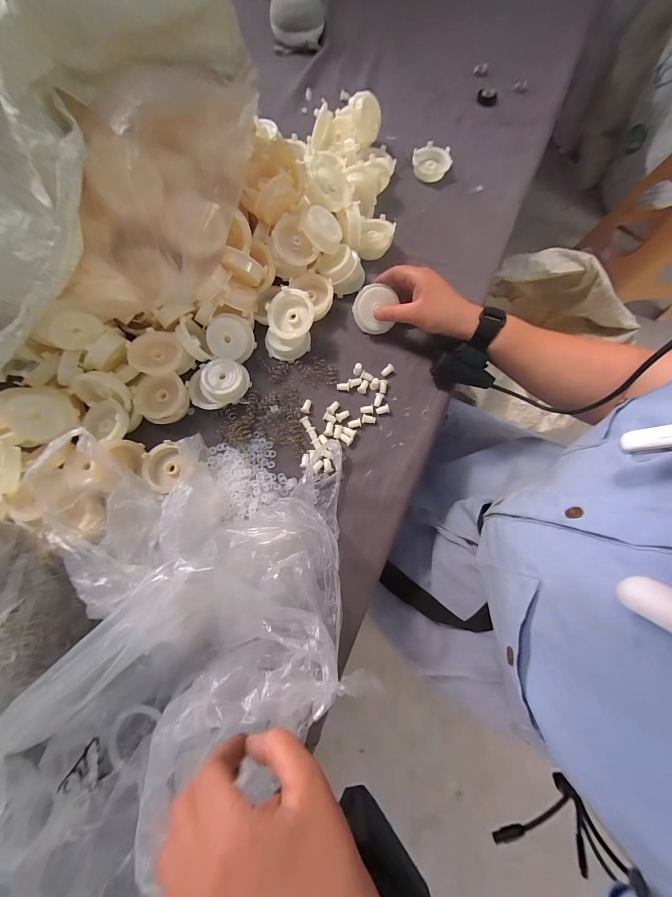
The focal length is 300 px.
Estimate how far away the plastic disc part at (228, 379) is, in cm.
36.6
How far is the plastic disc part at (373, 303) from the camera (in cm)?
38.3
